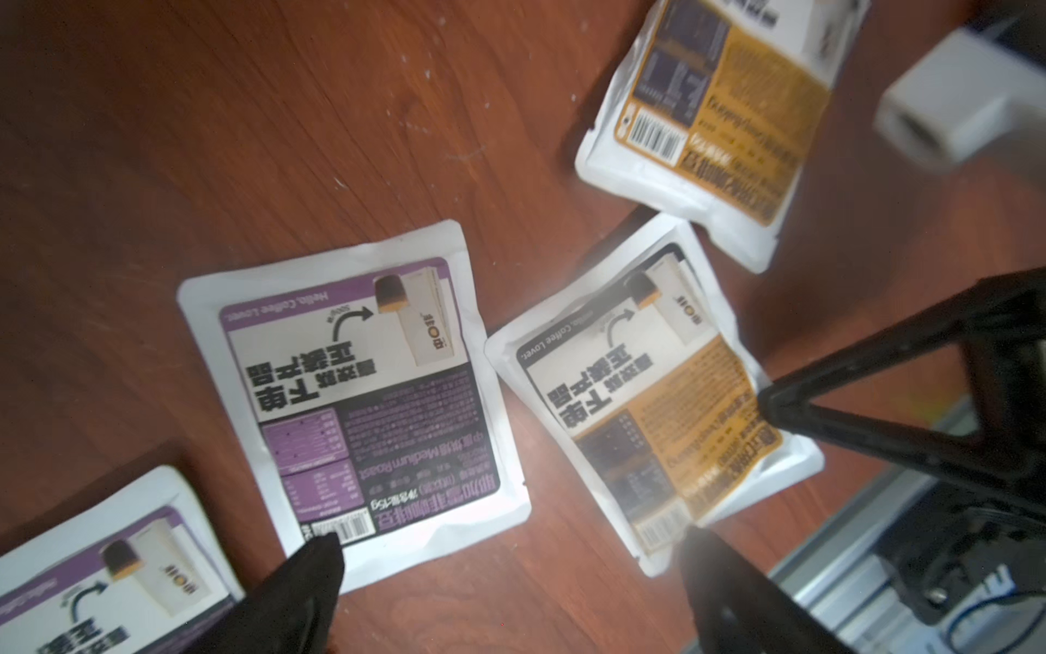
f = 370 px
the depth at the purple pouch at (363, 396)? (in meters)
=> 0.145 m.
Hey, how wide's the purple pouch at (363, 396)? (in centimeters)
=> 10.0 cm.
